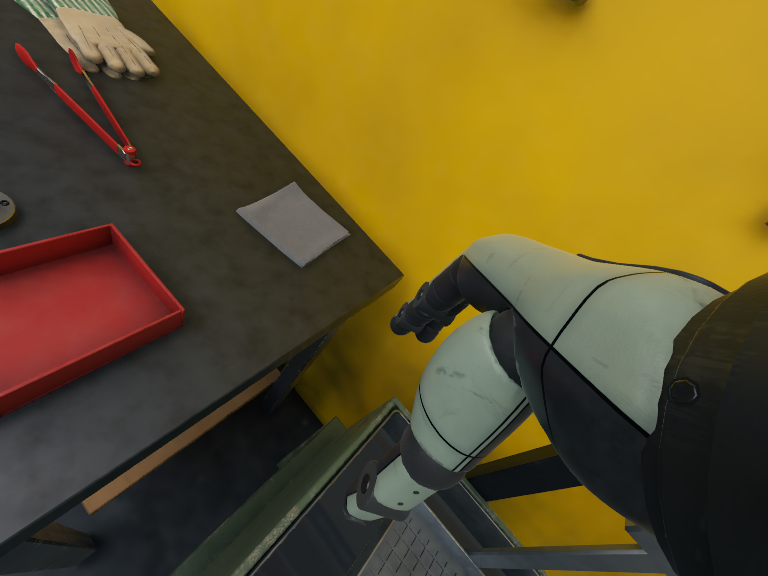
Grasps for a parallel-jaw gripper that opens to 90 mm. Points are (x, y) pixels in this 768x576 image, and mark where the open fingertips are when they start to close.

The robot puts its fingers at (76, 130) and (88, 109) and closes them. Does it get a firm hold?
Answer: Yes

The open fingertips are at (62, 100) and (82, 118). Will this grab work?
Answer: No

